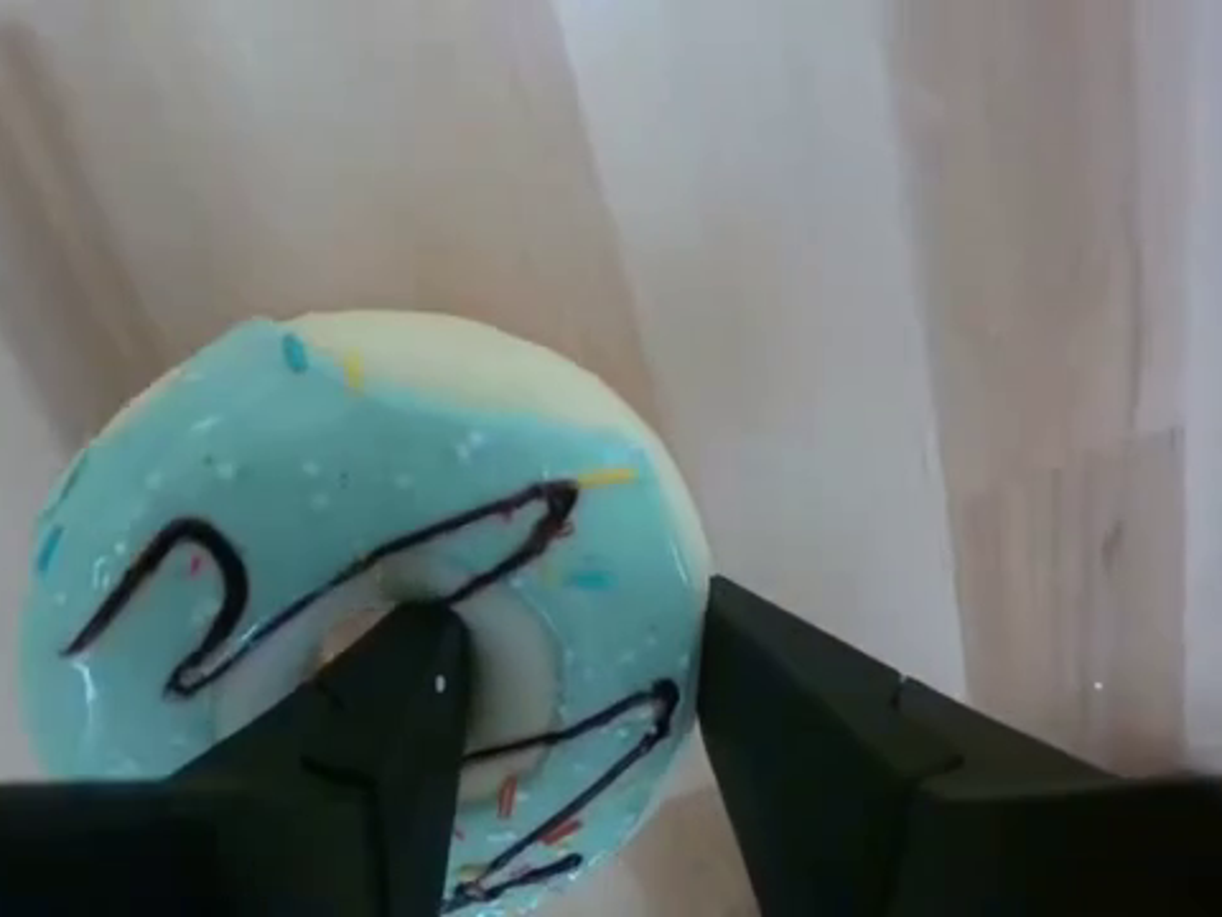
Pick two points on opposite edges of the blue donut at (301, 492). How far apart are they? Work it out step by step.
True size ≈ 7.8 cm
Edge pixels: (51, 497), (690, 714)
Apparent size = √((690 − 51)² + (714 − 497)²) = 675 px
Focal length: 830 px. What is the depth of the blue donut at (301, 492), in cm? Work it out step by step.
Depth = focal length × true size ÷ apparent size = 830 × 7.8 ÷ 675 = 9.6 cm
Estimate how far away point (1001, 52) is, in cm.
11.2
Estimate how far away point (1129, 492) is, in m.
0.140
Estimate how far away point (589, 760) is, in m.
0.101
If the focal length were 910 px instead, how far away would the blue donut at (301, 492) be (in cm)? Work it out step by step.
Depth = focal length × true size ÷ apparent size = 910 × 7.8 ÷ 675 = 10.5 cm
